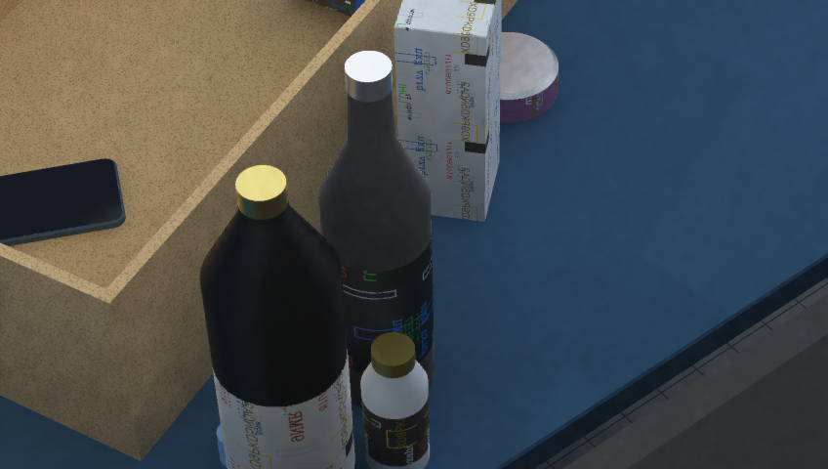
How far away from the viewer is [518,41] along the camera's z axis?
1661 mm

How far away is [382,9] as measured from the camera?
4.926 feet

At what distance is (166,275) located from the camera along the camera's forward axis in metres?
1.340

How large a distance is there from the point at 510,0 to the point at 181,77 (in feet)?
0.980

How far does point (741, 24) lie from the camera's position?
172.4 centimetres

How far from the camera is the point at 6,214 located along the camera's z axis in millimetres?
1565

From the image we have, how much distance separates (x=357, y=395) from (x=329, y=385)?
0.181 metres

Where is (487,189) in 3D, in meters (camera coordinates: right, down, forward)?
(0.058, -0.036, 1.554)

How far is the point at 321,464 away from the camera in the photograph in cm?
129.5

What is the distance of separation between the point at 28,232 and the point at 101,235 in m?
0.057

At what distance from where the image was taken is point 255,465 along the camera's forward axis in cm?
129.0

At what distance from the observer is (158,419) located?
140.7 centimetres

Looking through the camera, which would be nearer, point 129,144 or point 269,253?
point 269,253

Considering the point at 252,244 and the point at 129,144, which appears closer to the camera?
the point at 252,244

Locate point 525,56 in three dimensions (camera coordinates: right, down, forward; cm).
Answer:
(9.4, -15.0, 164.8)

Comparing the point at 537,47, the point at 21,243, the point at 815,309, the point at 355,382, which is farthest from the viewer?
the point at 537,47

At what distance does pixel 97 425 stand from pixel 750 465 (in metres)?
0.525
